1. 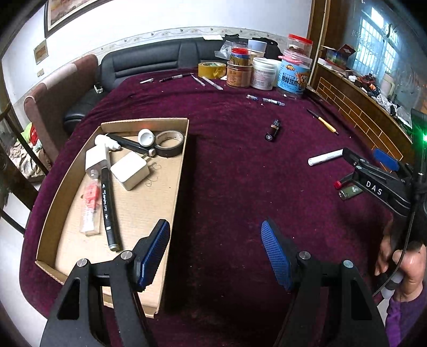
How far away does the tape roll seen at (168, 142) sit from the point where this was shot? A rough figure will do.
Depth: 12 inches.
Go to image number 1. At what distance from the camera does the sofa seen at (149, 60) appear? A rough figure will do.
44 inches, roughly.
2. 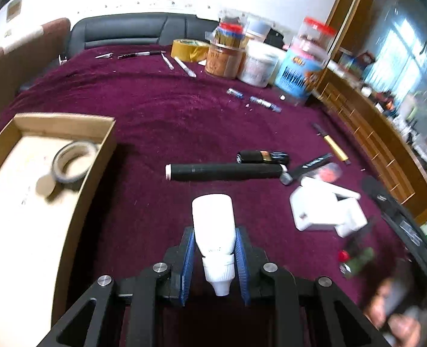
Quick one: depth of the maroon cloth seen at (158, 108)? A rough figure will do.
Looks like 10 inches.
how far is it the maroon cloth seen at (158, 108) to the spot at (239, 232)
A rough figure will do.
approx 9 inches
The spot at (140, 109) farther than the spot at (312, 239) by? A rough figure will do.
About 3 inches further away.
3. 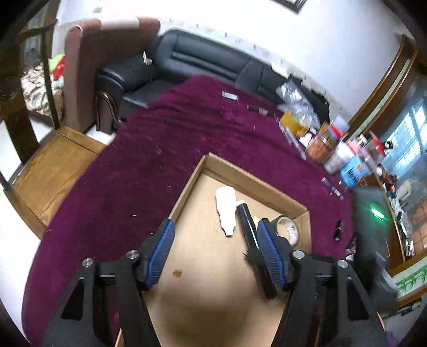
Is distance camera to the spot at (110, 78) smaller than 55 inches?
Yes
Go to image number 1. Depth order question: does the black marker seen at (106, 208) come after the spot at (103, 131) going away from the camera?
No
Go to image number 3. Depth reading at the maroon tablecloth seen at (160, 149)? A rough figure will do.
10 inches.
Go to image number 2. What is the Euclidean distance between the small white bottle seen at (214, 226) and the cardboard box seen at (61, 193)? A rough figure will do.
Looks like 6 inches.
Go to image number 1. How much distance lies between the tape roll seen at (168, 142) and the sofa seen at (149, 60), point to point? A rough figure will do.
Just about 53 inches.
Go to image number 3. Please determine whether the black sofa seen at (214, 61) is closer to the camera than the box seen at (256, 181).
No
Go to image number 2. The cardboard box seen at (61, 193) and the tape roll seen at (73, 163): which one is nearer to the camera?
I'd say the cardboard box.
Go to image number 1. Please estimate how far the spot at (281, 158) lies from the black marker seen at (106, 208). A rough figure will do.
Somewhere around 12 inches.
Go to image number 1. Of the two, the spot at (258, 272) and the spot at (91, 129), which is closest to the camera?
The nearer one is the spot at (258, 272).
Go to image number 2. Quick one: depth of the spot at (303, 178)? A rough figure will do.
Roughly 8 inches.
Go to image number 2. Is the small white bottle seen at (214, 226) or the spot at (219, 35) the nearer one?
That's the small white bottle seen at (214, 226).
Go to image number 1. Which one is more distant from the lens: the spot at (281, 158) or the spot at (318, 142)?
It would be the spot at (318, 142).
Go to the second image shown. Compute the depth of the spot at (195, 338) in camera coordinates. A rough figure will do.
I'd say 4 inches.
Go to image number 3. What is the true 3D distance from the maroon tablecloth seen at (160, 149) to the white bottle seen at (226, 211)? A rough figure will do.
Around 5 inches, point to point.
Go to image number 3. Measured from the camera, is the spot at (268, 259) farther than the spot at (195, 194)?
No
